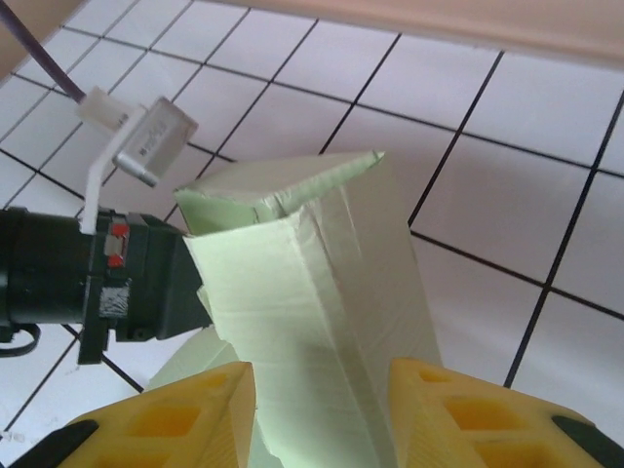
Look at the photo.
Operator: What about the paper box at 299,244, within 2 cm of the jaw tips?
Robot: No
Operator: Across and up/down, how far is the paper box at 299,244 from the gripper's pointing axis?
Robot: Left by 0.5 cm, up by 2.8 cm
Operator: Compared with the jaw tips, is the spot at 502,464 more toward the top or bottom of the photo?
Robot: Bottom
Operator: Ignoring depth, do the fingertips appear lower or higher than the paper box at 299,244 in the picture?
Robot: Lower
